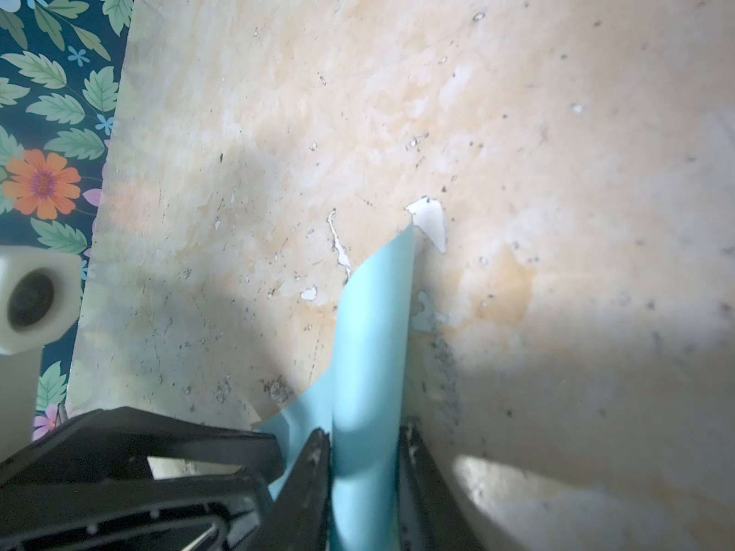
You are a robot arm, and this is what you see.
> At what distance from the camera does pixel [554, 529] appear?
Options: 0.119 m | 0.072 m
0.072 m
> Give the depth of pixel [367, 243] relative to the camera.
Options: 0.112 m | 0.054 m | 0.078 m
0.112 m
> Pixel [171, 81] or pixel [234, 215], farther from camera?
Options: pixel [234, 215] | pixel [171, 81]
pixel [171, 81]
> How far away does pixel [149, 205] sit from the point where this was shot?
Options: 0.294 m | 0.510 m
0.294 m
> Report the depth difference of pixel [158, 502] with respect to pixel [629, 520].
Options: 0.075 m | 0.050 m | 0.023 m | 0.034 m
0.023 m
